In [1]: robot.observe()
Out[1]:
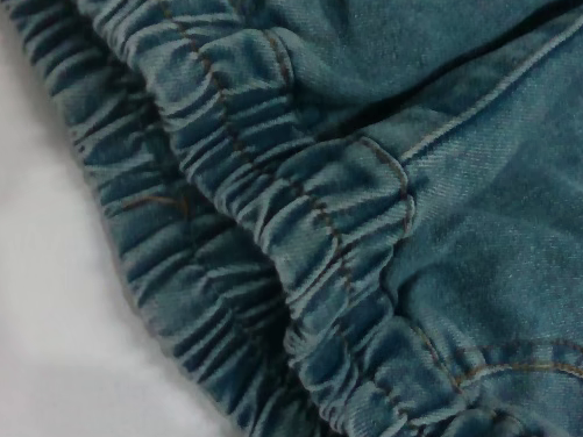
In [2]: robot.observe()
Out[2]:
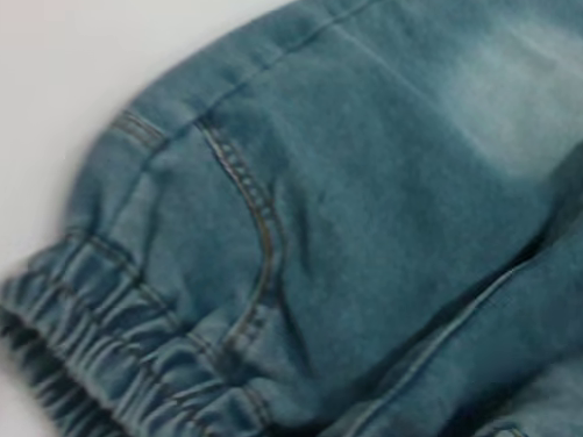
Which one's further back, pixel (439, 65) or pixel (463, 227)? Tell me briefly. Looks like pixel (439, 65).
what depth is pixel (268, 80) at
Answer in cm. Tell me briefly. Somewhere near 34.9 cm.
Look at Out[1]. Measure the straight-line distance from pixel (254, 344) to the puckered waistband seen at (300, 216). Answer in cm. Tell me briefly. Roughly 3.6 cm in a straight line.
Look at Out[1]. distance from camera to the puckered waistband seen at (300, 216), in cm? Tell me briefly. Somewhere near 18.3 cm.
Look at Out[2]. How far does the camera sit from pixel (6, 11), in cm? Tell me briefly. Roughly 31.4 cm.
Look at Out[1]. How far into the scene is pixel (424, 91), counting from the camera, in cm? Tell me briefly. 22.8 cm, roughly.
